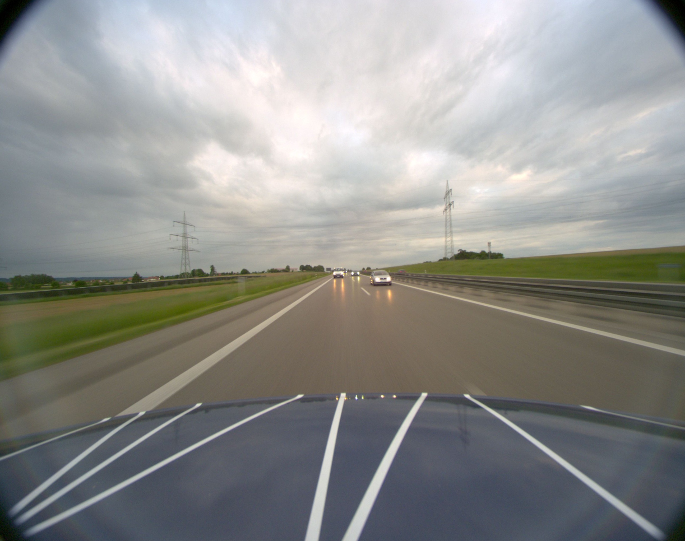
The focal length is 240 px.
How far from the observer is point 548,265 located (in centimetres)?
3525

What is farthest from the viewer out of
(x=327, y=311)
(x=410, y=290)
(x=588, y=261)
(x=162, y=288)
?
(x=162, y=288)

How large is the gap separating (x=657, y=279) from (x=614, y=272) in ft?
11.7

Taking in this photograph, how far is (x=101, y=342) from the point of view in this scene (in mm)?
6599

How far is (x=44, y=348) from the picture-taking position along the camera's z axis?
6.01 m

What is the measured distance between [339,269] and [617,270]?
38.9 metres

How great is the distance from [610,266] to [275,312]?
36266mm

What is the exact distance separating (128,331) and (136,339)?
8.32 feet

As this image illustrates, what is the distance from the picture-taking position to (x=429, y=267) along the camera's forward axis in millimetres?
78494

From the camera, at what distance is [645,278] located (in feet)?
63.5

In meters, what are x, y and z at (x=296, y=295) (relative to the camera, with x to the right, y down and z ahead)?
(-3.23, 1.55, 16.38)

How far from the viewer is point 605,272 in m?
24.1

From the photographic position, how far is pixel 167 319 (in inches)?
399

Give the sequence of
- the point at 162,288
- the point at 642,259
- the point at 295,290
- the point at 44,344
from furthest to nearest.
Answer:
the point at 162,288 → the point at 642,259 → the point at 295,290 → the point at 44,344

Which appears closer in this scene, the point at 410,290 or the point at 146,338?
the point at 146,338

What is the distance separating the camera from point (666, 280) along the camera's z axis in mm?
17534

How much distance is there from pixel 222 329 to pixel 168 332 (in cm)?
156

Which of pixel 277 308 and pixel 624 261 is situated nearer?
pixel 277 308

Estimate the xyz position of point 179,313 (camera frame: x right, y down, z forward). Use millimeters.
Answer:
(-7502, 1844, 10960)

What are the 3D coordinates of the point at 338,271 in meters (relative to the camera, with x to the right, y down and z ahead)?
(-1.06, -0.31, 48.40)

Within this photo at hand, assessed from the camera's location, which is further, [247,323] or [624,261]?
[624,261]

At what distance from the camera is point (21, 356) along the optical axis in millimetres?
5508

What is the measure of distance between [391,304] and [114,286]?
8463 cm
